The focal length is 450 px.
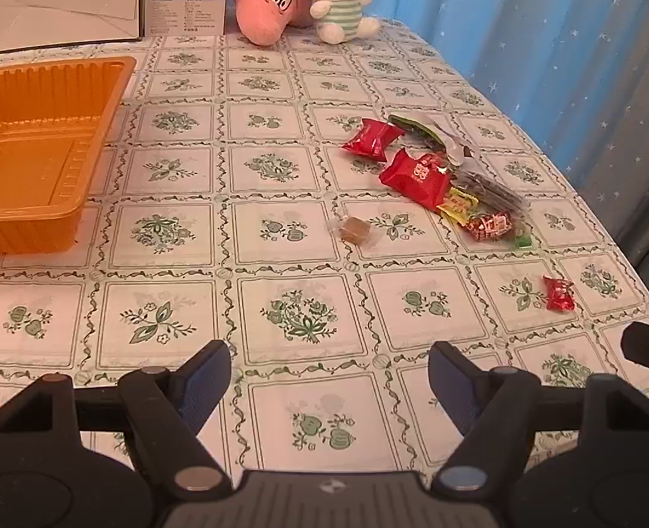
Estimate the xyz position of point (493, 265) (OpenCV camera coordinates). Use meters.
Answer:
(0.155, 0.003, 0.395)

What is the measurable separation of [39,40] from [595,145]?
1.378 meters

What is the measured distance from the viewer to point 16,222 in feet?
0.851

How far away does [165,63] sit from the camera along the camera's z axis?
22.45 inches

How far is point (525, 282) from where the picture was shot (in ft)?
1.265

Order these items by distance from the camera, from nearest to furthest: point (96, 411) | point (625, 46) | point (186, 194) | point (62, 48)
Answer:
point (96, 411) → point (186, 194) → point (62, 48) → point (625, 46)

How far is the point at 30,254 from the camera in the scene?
1.037 feet

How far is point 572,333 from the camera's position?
0.351m

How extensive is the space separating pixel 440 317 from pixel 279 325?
0.411 ft

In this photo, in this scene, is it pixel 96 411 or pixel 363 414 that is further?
pixel 363 414

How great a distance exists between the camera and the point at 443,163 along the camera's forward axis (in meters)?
0.462

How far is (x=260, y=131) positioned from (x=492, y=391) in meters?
0.437

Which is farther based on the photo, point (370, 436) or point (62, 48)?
point (62, 48)

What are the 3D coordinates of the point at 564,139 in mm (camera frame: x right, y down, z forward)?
(701, -355, 1149)

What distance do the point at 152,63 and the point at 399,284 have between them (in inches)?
18.53

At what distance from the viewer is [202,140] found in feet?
1.503

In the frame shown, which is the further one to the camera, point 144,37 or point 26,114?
point 144,37

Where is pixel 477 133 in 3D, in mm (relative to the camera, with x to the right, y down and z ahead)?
(205, -172, 561)

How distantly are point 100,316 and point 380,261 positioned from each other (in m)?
0.227

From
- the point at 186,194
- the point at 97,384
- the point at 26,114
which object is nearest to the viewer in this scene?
the point at 97,384

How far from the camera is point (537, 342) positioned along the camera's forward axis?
34.0cm

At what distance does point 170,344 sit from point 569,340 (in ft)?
1.049

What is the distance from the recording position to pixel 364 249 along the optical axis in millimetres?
384
